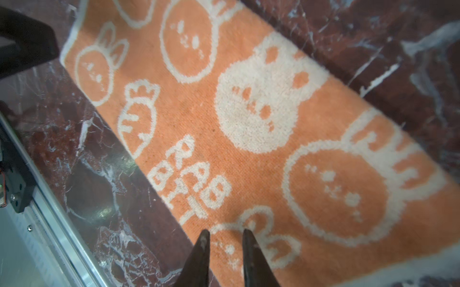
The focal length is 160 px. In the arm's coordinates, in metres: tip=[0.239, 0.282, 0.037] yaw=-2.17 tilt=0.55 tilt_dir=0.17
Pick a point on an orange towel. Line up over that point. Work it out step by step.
Orange towel: at (248, 124)
Spot straight below the gripper: (230, 224)
Offset right in the image ≈ 0.012 m
Offset up in the image ≈ 0.062 m
Image right, in the arm's axes = (cos(yaw), sin(yaw)) = (cos(-2.17), sin(-2.17)) = (-0.564, -0.826)
Image up, in the arm's axes = (-sin(yaw), cos(yaw)) = (0.826, -0.564)
Move = offset right × image right + offset up × image up = 0.012 × (-0.564, -0.826) + 0.062 × (0.826, -0.564) = (0.044, -0.045) m
New position = tip + move = (0.239, 0.282) + (0.044, -0.045) = (0.283, 0.237) m
Length of the move = √(0.044² + (-0.045)²) = 0.063 m
Already lined up (within 0.02 m)? 0.063 ≥ 0.02, so no
